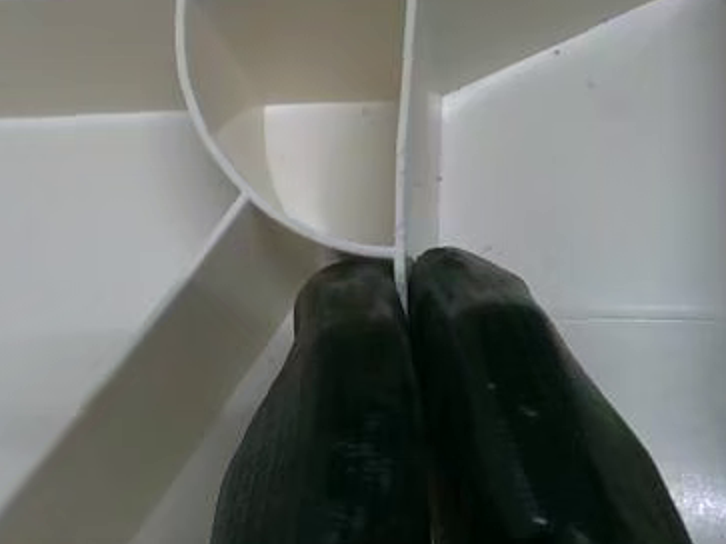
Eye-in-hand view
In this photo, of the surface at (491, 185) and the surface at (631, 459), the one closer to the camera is the surface at (631, 459).
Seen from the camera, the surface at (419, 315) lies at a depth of 8.2 centimetres.
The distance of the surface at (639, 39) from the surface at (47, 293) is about 10.0 centimetres.
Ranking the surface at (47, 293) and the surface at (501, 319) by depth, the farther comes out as the surface at (47, 293).
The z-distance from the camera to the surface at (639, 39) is 12.0 centimetres.
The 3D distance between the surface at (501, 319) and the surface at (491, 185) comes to 5.0 centimetres.
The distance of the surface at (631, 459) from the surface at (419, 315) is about 2.6 centimetres.
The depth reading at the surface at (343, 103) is 13.2 centimetres.
